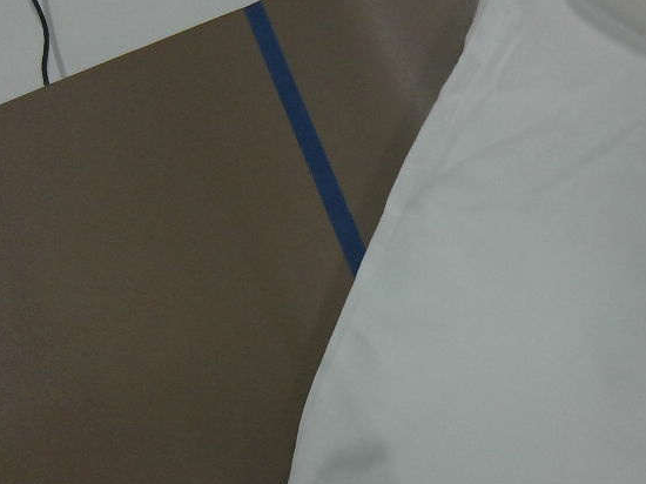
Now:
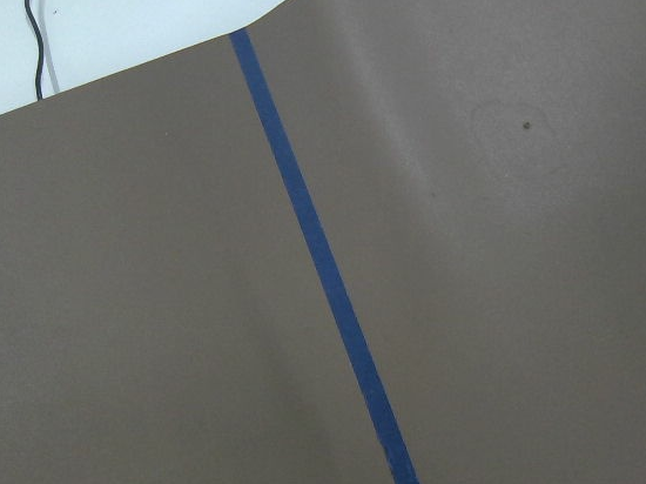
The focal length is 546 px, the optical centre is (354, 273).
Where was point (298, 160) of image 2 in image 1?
[322, 141]
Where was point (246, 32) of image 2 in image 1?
[262, 5]
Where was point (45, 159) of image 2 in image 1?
[54, 147]
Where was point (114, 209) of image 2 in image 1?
[129, 199]
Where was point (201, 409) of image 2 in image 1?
[228, 409]
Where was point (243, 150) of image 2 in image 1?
[263, 132]
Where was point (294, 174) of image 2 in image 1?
[318, 156]
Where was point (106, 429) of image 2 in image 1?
[129, 431]
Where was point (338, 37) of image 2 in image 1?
[361, 6]
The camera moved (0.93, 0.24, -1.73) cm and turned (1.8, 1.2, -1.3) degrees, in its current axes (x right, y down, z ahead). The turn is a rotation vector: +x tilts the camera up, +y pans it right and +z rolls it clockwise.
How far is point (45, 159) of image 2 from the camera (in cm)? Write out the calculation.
Same point in image 1: (54, 147)
Lens distortion: small
Corrected for the turn = (54, 147) rotated by (-1.8, -1.2, 1.3) degrees = (44, 157)
Shift in y = 157 − 159 = -2 px, too small to triangulate
Estimated depth ≈ 29.7 cm
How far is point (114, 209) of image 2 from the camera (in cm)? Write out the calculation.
Same point in image 1: (129, 199)
Lens distortion: small
Corrected for the turn = (129, 199) rotated by (-1.8, -1.2, 1.3) degrees = (118, 211)
Shift in x = 118 − 114 = 4 px, too small to triangulate
Estimated depth ≈ 28.7 cm
